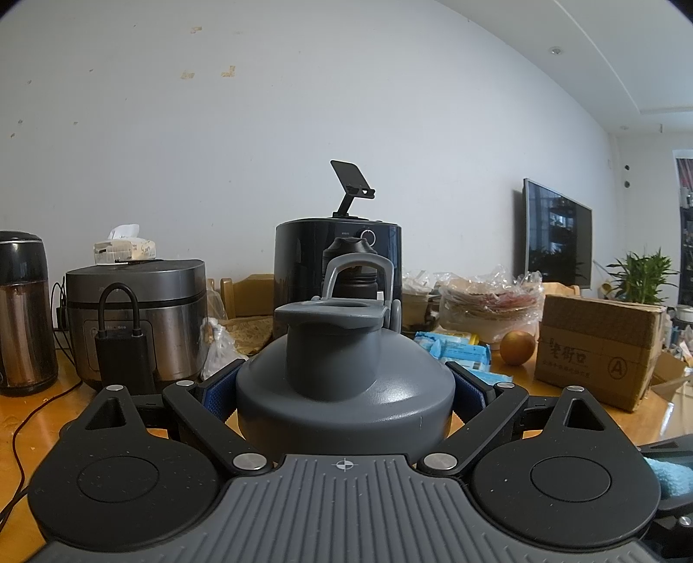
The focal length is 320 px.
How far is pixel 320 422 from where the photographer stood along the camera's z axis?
0.086m

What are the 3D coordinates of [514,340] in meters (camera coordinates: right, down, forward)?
(0.362, 0.103, 0.615)

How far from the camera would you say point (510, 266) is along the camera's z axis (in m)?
1.493

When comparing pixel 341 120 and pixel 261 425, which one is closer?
pixel 261 425

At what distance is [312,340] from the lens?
0.092 meters

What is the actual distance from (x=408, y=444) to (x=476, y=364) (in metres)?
0.550

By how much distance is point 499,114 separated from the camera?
4.476 feet

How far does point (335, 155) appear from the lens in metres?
1.040

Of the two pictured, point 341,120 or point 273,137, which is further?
point 341,120

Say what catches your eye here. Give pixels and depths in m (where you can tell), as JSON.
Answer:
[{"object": "grey flip-top lid", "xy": [344, 390], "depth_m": 0.091}, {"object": "steel rice cooker", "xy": [177, 335], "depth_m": 0.433}, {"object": "kettle", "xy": [22, 312]}, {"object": "cardboard box", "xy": [598, 347], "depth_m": 0.418}]

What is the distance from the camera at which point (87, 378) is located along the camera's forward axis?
37.1 cm

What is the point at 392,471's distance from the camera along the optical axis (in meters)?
0.060

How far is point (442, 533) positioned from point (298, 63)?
1249 millimetres

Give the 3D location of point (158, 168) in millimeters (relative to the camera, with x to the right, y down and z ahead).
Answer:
(-560, -371, 802)

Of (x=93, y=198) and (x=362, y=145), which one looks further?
(x=362, y=145)

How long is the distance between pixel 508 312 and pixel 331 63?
3.414ft

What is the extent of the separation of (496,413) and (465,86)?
165.8 centimetres

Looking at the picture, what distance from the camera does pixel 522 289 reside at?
2.074 feet
